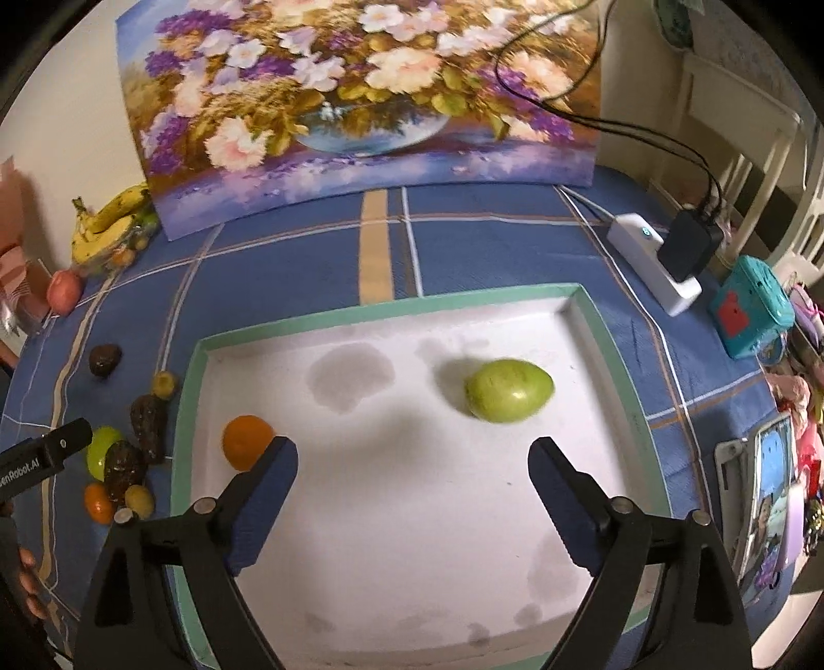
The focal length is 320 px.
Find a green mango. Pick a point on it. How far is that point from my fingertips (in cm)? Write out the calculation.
Where the fingertips would meet: pixel (413, 441), depth ≈ 12.9 cm
Green mango: pixel (508, 389), depth ≈ 16.4 cm
Forward = object depth - fingertip depth = 16.4 - 12.9 = 3.5 cm
Right of the fingertips ≈ 5.1 cm
Down from the fingertips ≈ -1.7 cm
Straight-line distance = sqrt(forward^2 + right^2 + down^2) = sqrt(3.5^2 + 5.1^2 + (-1.7)^2) = 6.4 cm
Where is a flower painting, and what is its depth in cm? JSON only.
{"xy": [256, 105], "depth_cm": 23.6}
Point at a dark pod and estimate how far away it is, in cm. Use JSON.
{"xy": [150, 413], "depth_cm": 18.1}
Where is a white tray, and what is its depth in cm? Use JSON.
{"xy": [413, 545], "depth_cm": 15.5}
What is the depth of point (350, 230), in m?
0.29
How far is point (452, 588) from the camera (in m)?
0.14
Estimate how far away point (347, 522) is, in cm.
16.3
